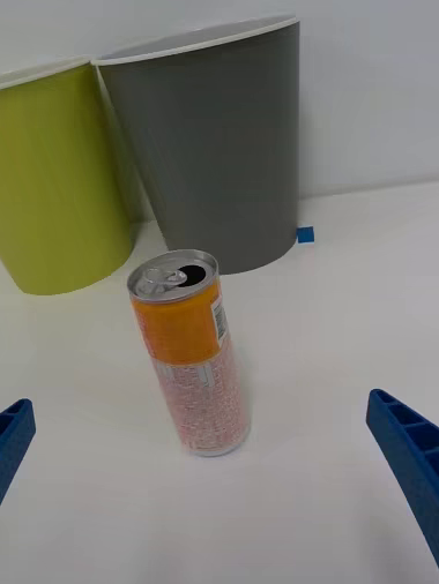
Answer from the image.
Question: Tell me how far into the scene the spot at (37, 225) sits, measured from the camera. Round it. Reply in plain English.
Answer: As far as I can tell, the spot at (37, 225) is 47cm from the camera.

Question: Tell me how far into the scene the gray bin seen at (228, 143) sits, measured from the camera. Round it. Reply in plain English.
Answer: As far as I can tell, the gray bin seen at (228, 143) is 41cm from the camera.

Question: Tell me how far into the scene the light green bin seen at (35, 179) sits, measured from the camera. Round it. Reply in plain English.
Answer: As far as I can tell, the light green bin seen at (35, 179) is 44cm from the camera.

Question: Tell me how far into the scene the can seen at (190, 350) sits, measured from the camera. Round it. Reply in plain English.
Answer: As far as I can tell, the can seen at (190, 350) is 25cm from the camera.

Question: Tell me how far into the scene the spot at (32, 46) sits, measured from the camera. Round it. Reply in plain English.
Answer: As far as I can tell, the spot at (32, 46) is 53cm from the camera.

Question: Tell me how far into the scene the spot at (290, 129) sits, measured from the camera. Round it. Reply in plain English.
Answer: As far as I can tell, the spot at (290, 129) is 44cm from the camera.

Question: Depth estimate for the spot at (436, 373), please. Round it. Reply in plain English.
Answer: The spot at (436, 373) sits 33cm from the camera.

